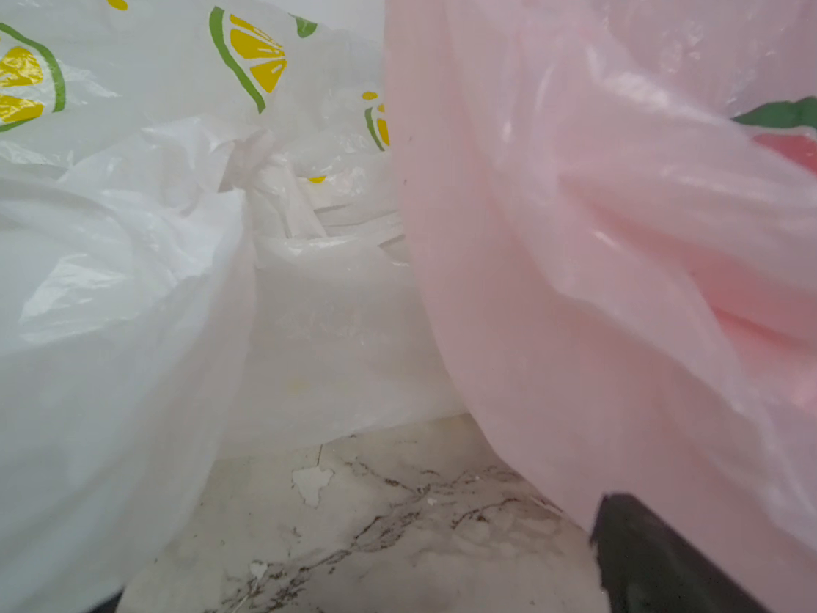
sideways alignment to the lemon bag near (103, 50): left 12.3 cm
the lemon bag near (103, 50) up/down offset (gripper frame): up 6.1 cm
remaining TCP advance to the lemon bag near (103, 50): 19.3 cm
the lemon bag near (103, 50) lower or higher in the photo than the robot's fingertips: higher
